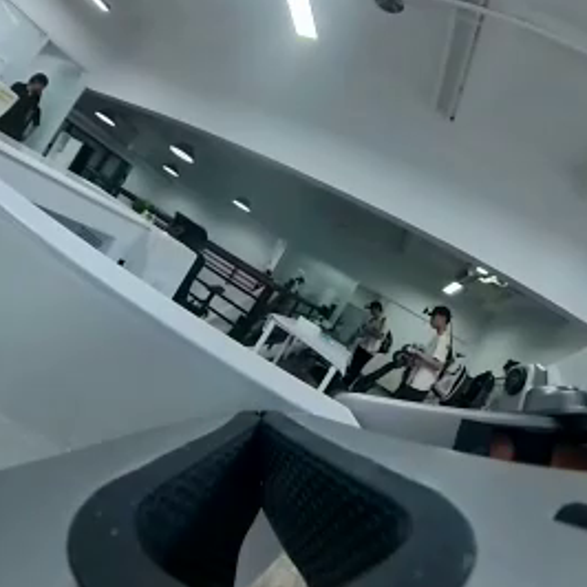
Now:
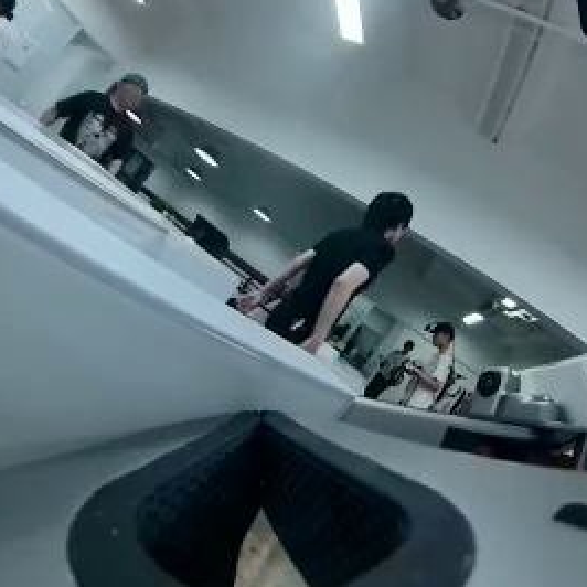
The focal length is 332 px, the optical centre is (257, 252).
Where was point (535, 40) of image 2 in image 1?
[477, 26]
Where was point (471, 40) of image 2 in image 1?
[417, 29]
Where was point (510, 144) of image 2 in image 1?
[466, 121]
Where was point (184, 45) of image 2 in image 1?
[150, 49]
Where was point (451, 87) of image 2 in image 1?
[407, 72]
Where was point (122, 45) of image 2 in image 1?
[90, 52]
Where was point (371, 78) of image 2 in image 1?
[330, 71]
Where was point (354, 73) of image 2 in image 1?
[313, 68]
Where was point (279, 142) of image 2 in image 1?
[249, 136]
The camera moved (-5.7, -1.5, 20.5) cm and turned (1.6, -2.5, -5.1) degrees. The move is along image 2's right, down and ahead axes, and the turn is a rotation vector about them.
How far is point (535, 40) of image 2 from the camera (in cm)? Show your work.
Match in image 1: (477, 26)
Lens distortion: too large to triangulate
Depth ≈ 165.4 cm
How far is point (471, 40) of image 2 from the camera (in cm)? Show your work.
Match in image 1: (417, 29)
Lens distortion: too large to triangulate
Depth ≈ 218.6 cm
